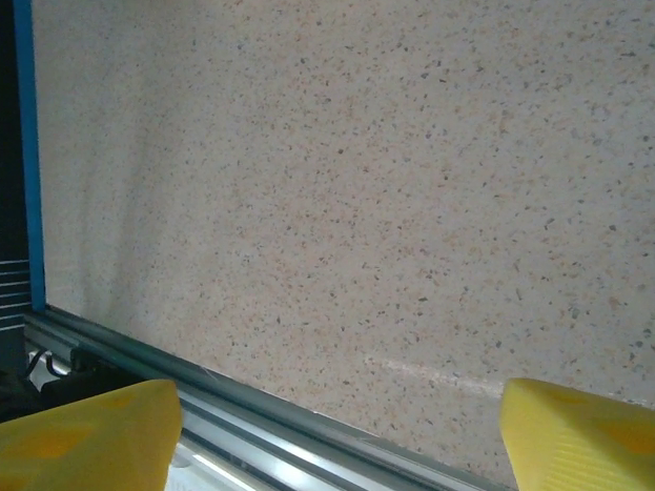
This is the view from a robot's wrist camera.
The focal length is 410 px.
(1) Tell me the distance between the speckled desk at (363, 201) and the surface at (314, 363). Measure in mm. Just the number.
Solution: 124
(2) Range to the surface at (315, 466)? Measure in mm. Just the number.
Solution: 309
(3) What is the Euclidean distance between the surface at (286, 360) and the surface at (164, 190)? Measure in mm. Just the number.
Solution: 215
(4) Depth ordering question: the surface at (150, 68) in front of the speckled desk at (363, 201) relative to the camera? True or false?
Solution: False
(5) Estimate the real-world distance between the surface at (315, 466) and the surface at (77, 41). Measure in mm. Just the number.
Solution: 558
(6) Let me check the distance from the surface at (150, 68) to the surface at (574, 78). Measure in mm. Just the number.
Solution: 382
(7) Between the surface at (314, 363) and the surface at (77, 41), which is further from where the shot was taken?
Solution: surface at (77, 41)
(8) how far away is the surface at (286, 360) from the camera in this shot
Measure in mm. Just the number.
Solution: 319
